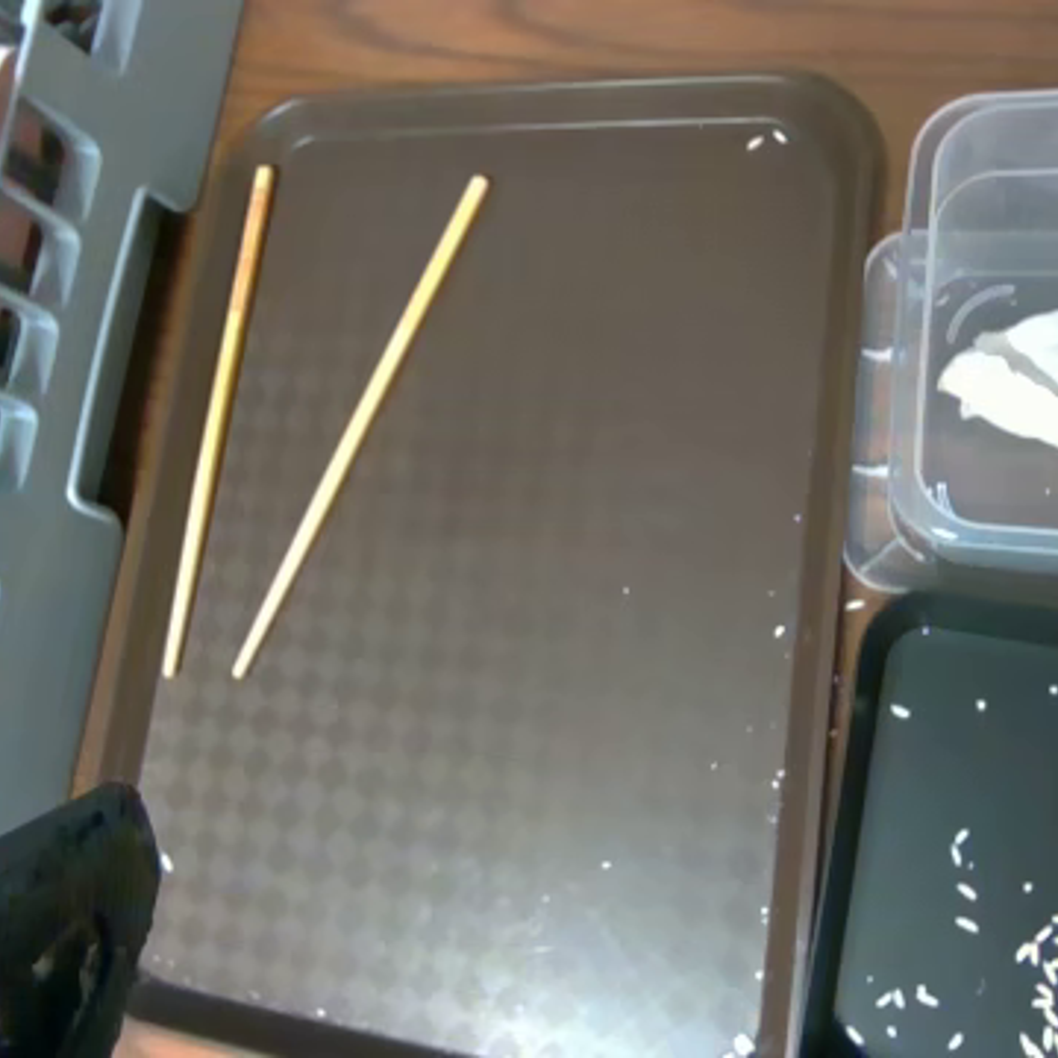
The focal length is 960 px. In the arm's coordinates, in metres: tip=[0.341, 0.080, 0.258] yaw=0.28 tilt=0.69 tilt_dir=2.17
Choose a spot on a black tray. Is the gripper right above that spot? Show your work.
Black tray: at (1003, 774)
Spot straight below the gripper: (796, 779)
Offset right in the image ≈ 0.071 m
Offset up in the image ≈ 0.002 m
Image right, in the arm's axes = (cos(yaw), sin(yaw)) = (cos(0.28), sin(0.28)) = (0.961, 0.276)
Image up, in the arm's axes = (-sin(yaw), cos(yaw)) = (-0.276, 0.961)
Move = offset right × image right + offset up × image up = 0.071 × (0.961, 0.276) + 0.002 × (-0.276, 0.961) = (0.068, 0.022) m
New position = tip + move = (0.341, 0.080) + (0.068, 0.022) = (0.409, 0.102) m
Distance to move = √(0.068² + 0.022²) = 0.071 m
Lined up (within 0.02 m)? 0.071 ≥ 0.02, so no
